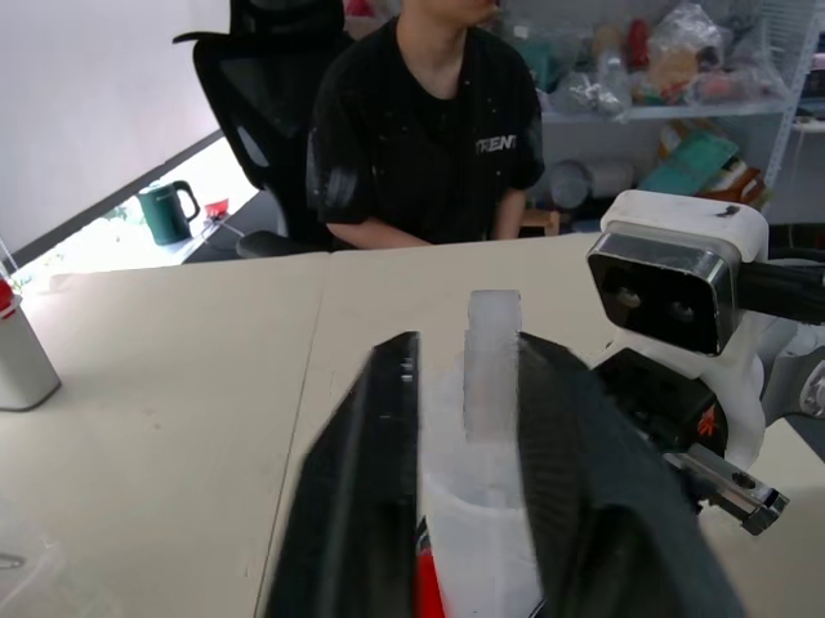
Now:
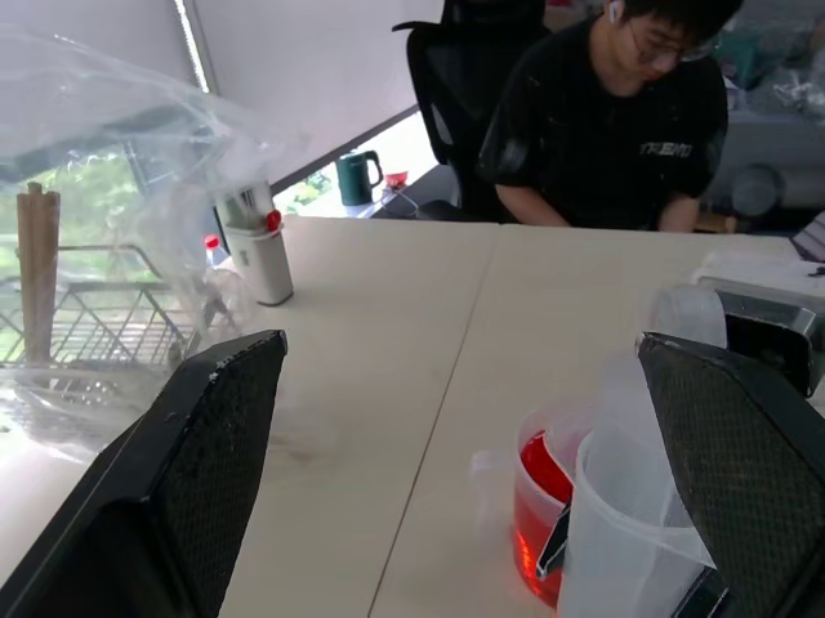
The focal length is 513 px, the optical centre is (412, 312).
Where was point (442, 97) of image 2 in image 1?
[247, 115]
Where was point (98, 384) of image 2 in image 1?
out of view
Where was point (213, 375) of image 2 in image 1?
on the gripper
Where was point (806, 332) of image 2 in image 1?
moved
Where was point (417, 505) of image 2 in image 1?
out of view
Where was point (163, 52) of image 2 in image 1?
out of view
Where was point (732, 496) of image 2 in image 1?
on the gripper
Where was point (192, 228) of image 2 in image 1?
out of view
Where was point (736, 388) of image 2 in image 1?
on the gripper
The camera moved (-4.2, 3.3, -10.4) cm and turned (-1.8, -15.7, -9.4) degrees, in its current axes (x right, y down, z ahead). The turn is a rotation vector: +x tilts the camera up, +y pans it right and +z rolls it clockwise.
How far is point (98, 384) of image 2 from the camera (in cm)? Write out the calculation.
Match in image 1: out of view, so can't triangulate
Estimated depth ≈ 33.0 cm
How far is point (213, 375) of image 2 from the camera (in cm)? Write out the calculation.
Match in image 1: it moves with the camera, so can't triangulate
Estimated depth ≈ 7.4 cm
